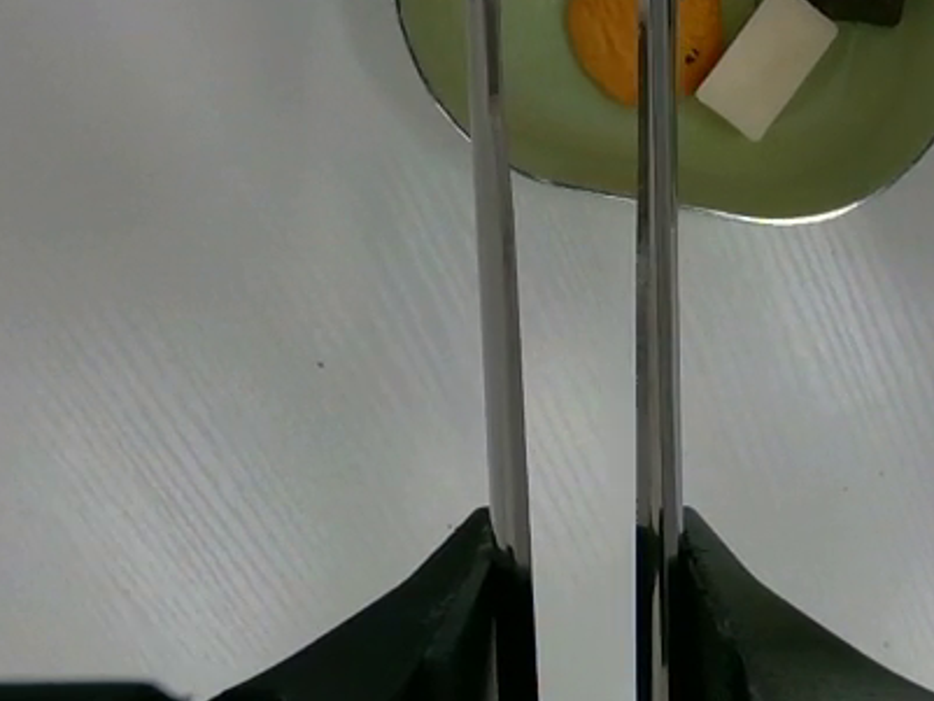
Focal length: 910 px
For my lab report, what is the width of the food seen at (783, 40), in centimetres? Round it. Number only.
2
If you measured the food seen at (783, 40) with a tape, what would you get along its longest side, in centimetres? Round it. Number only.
3
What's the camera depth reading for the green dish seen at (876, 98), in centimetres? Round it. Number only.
24
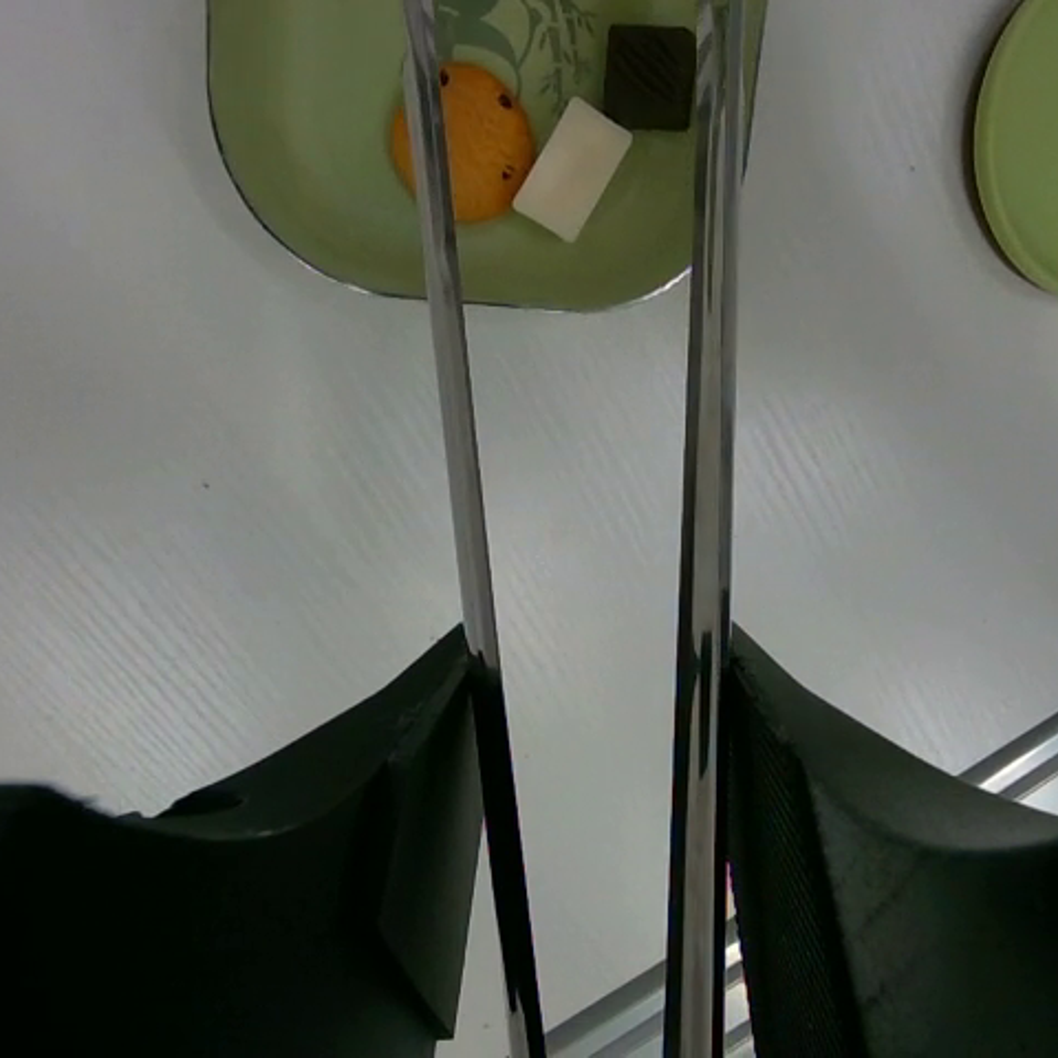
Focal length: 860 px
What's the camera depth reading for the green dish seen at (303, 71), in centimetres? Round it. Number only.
24
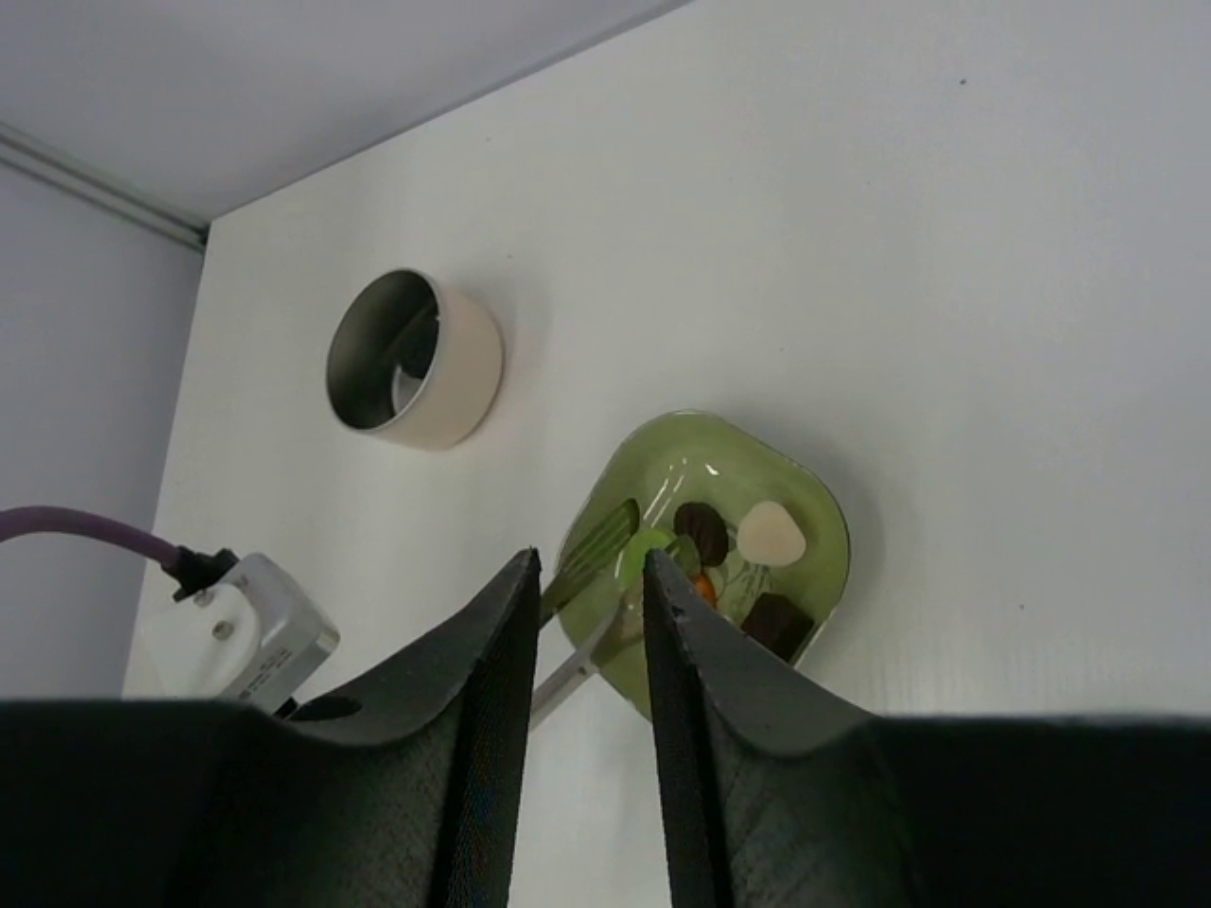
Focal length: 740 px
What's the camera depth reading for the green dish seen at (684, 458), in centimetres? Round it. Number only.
40
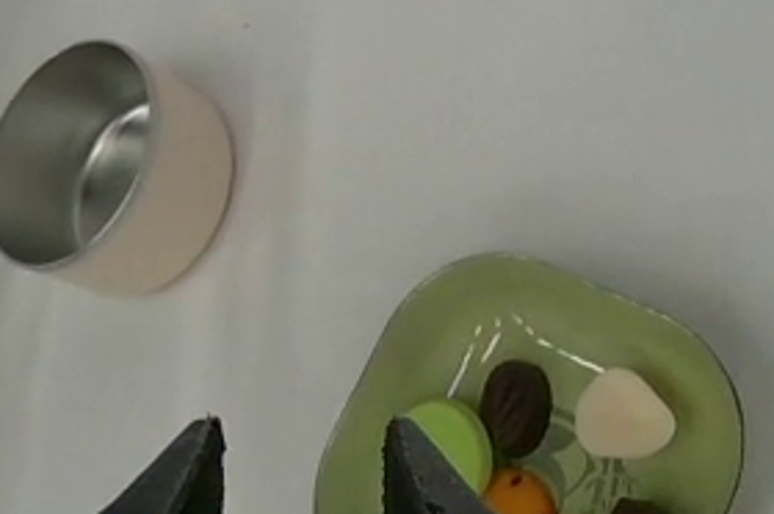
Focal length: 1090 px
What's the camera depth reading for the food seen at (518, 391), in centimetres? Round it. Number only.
40
